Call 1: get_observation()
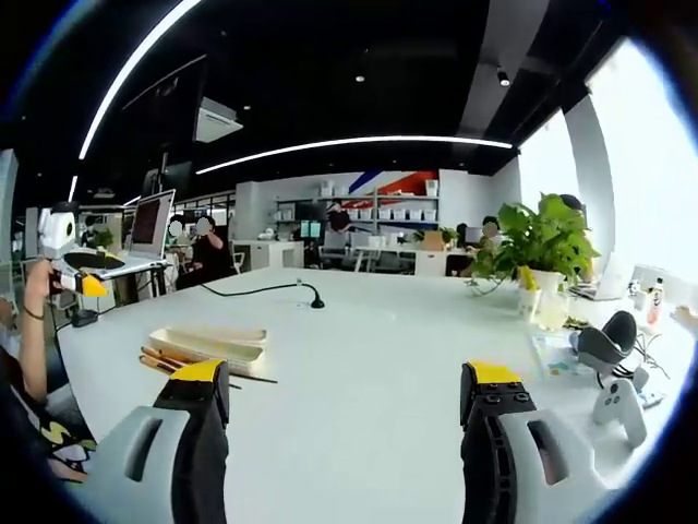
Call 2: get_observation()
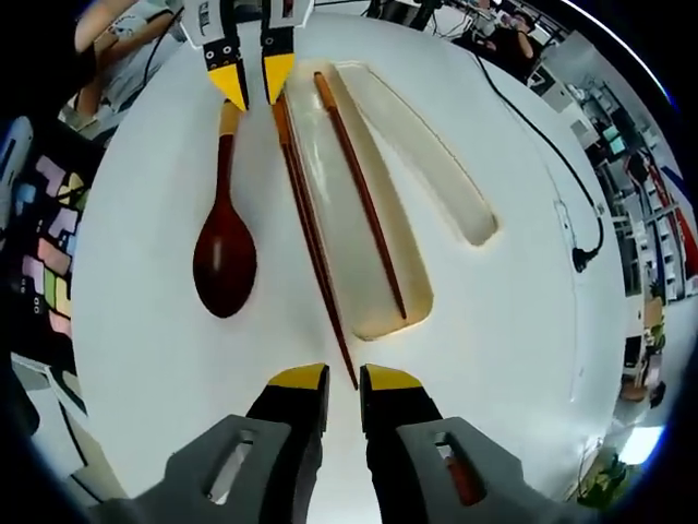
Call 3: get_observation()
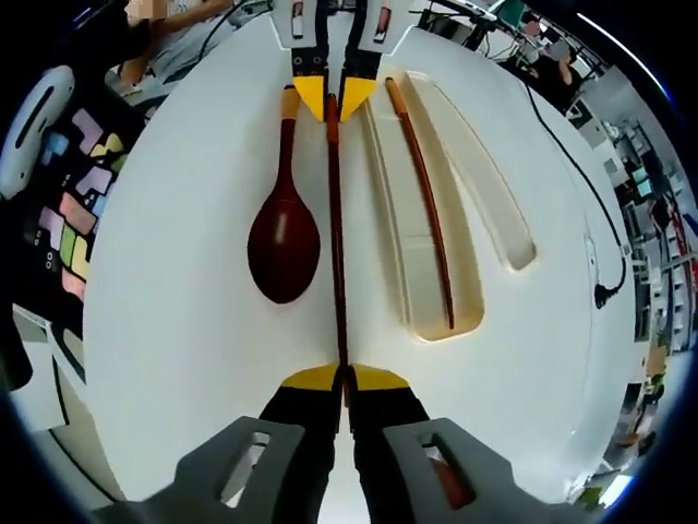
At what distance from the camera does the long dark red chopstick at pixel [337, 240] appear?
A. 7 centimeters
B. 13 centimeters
B
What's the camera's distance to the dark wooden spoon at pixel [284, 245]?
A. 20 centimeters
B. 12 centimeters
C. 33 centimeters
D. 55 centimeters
B
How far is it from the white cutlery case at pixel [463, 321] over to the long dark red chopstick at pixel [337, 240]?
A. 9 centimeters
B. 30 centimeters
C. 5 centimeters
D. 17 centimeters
A
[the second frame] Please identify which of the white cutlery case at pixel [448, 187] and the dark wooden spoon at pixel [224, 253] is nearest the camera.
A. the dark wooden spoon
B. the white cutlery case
A
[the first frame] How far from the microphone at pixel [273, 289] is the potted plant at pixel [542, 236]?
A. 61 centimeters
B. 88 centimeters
B
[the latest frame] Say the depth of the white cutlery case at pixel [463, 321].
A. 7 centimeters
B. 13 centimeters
B
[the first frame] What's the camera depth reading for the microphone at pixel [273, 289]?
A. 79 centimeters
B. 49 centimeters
A
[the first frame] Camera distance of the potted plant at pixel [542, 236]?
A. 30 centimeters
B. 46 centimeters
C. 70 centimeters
B
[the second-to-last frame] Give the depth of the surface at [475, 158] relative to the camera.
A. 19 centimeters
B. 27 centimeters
A
